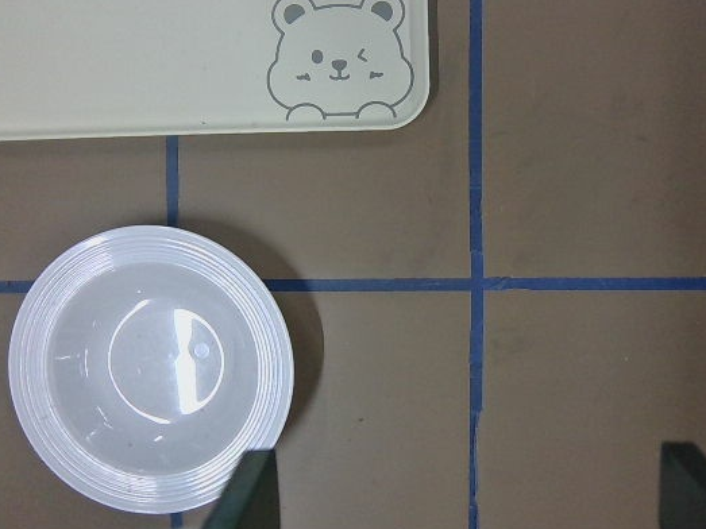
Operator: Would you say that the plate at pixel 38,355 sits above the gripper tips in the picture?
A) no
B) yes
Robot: B
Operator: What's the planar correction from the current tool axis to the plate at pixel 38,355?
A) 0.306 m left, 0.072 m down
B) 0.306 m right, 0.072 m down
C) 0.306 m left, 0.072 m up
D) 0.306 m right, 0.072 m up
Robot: A
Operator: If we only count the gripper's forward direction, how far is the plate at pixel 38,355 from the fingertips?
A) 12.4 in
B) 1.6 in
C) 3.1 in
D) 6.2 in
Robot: A
